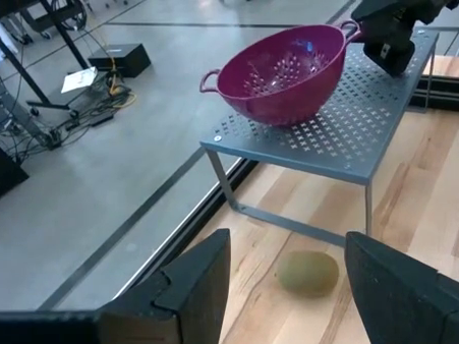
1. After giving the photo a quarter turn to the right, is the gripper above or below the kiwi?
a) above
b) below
a
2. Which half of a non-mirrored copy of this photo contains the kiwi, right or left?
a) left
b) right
b
